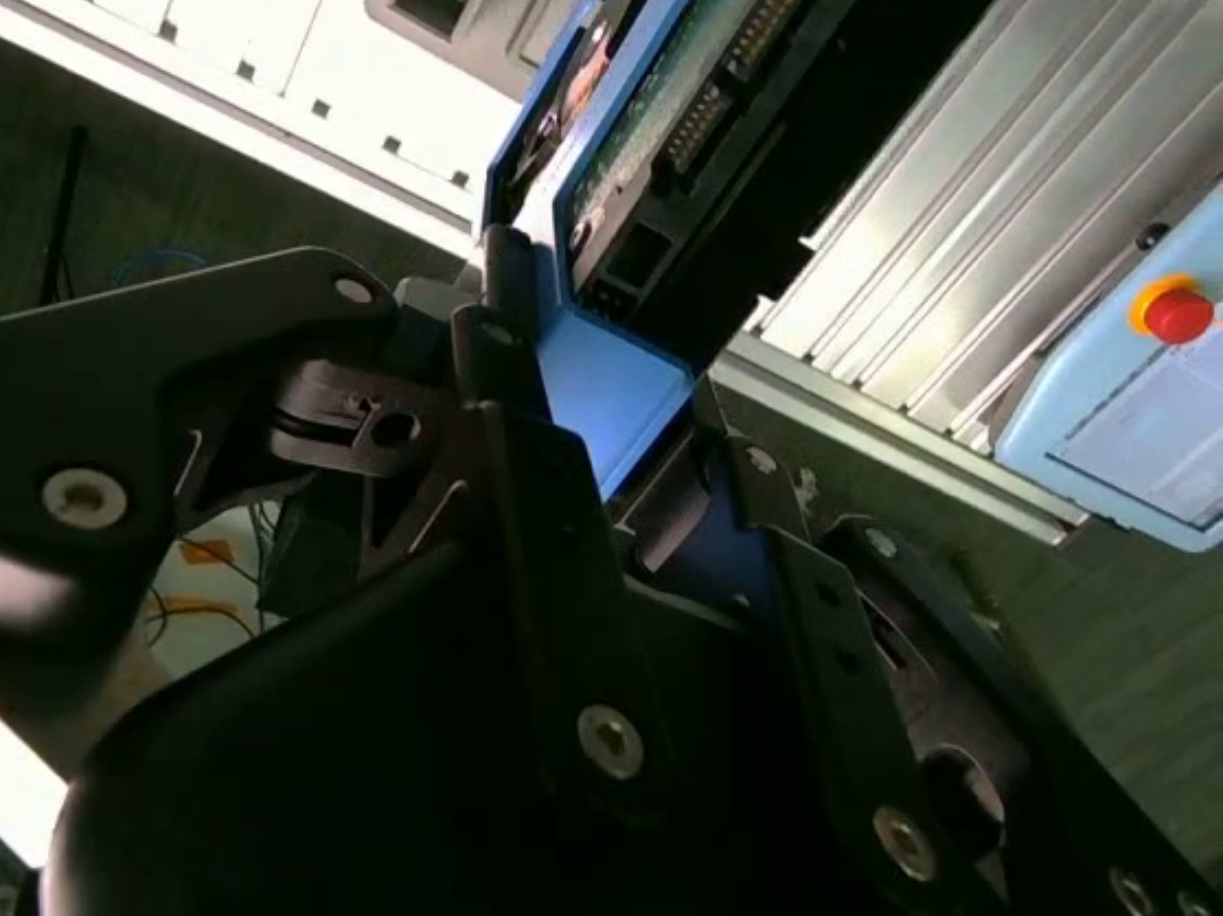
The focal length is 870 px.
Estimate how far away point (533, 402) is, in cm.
10.8
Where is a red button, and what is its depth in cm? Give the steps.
Pixel: (1175, 316)
Endpoints: (1152, 303), (1207, 330)
Apparent size = √((1207 − 1152)² + (330 − 303)²) = 61 px
Actual size ≈ 3.0 cm
Depth = focal length × actual size / apparent size = 870 × 3.0 / 61 = 42.8 cm
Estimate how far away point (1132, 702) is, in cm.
205.2
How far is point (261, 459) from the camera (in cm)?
10.6
